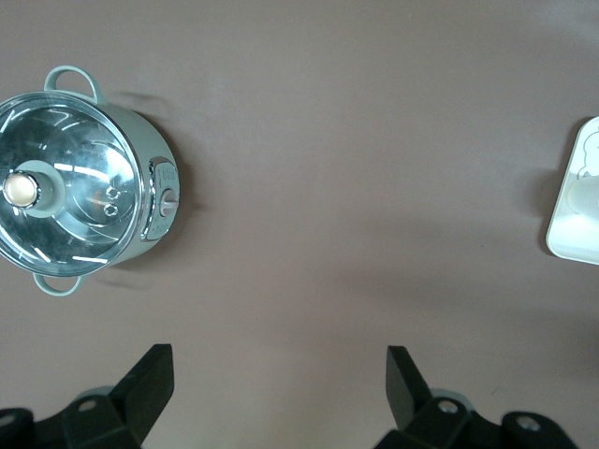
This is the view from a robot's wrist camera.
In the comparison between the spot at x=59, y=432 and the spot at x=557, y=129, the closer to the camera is the spot at x=59, y=432.
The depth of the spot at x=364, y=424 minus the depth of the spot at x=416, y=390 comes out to 52.8 centimeters.
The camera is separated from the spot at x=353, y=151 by 57.2 centimeters.
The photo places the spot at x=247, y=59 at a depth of 55.9 centimeters.
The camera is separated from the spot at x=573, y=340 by 59.9 centimeters.
